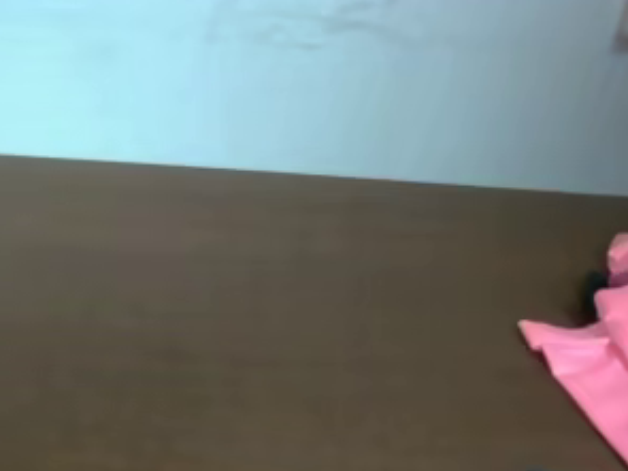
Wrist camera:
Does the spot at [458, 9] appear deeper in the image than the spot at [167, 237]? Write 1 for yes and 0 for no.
1

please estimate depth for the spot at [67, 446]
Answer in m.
About 0.310 m.

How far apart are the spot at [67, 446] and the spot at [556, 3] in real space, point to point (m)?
About 0.507 m.

